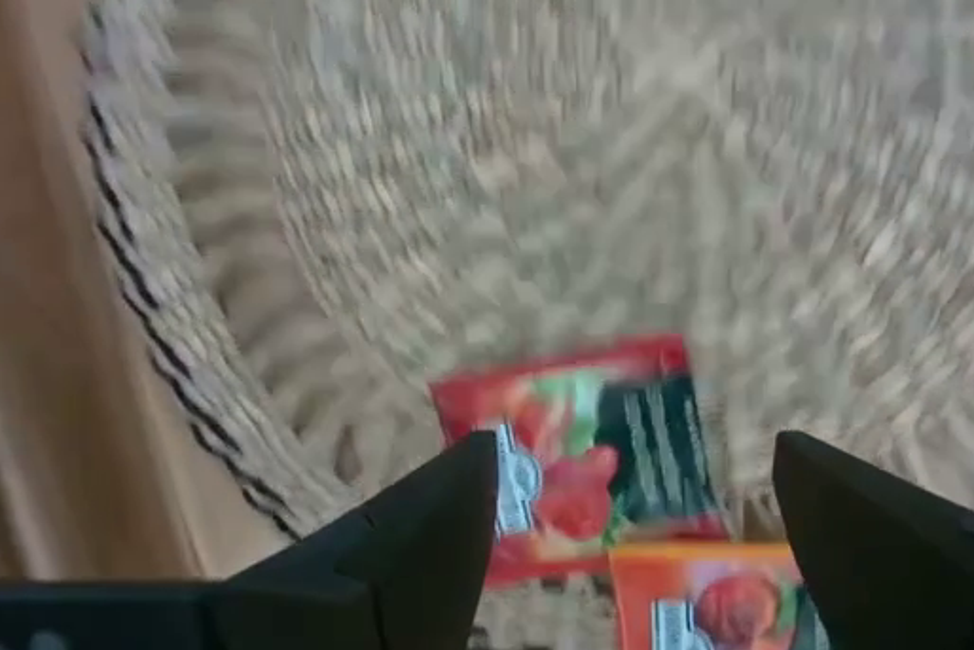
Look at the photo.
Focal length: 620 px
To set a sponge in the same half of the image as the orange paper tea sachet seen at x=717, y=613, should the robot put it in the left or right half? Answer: right
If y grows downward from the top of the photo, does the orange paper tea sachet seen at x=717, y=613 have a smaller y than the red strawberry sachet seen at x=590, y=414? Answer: no
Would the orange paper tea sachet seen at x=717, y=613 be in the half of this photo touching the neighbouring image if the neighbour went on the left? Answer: no
